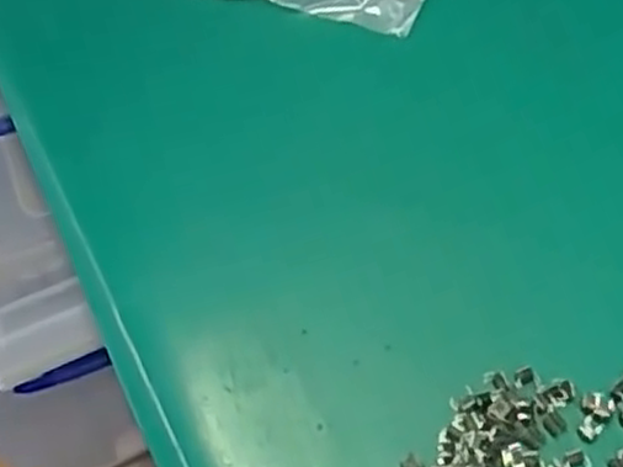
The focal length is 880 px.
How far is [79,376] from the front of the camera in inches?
32.06

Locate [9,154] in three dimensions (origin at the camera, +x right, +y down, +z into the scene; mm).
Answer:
(-292, -78, 875)

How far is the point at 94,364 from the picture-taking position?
0.817m

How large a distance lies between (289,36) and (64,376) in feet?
1.552

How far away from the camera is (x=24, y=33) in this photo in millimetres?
1210

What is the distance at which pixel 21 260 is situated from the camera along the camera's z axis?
793 millimetres

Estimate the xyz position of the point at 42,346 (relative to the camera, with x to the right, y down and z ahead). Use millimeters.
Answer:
(-218, 91, 746)

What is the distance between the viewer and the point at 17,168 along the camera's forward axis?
0.866 meters

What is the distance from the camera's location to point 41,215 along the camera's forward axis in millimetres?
822

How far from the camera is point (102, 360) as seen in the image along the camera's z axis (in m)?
0.818

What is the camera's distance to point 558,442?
11.85 inches

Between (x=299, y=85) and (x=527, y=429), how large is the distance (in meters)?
0.246

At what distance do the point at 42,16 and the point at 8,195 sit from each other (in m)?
0.402

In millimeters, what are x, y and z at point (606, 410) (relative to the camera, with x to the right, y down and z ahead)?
(102, 61, 302)

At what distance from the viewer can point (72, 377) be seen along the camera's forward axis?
2.668 ft
